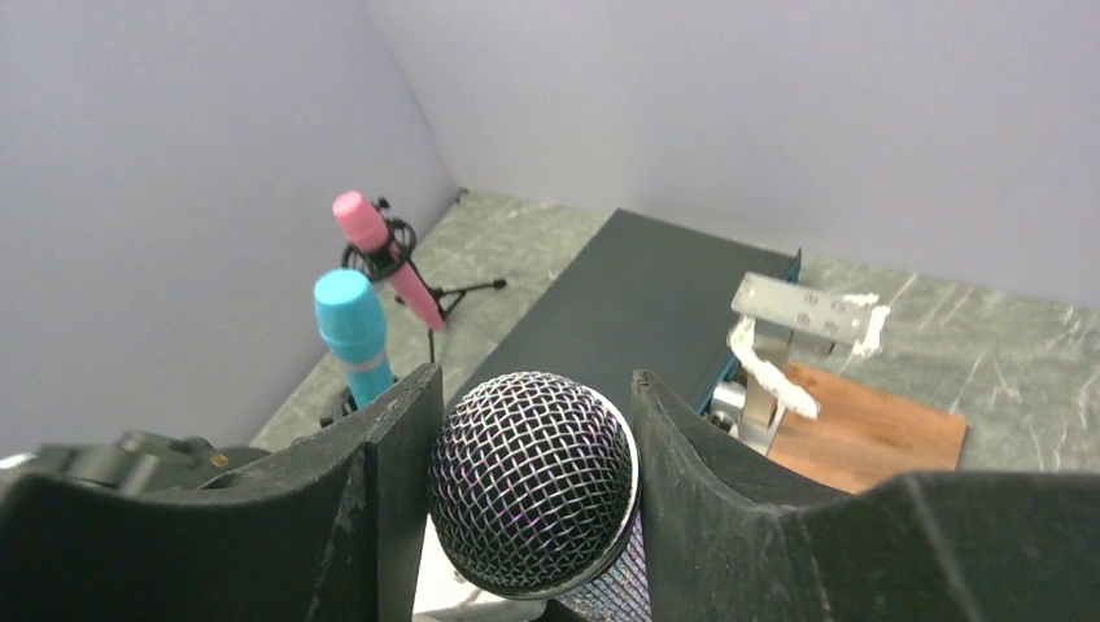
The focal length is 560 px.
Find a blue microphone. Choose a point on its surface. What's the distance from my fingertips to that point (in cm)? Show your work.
Where the fingertips would meet: pixel (538, 379), depth ≈ 14.9 cm
Blue microphone: pixel (345, 298), depth ≈ 37.2 cm
Forward = object depth − fingertip depth = 37.2 − 14.9 = 22.3 cm
Right of the fingertips ≈ -13.6 cm
Down from the fingertips ≈ -2.5 cm
Straight-line distance = √(forward² + right² + down²) = √(22.3² + (-13.6)² + (-2.5)²) = 26.2 cm
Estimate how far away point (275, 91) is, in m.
0.797
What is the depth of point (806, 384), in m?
0.671
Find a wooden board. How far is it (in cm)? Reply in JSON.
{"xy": [876, 434], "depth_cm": 61.1}
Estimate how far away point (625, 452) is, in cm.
12.5
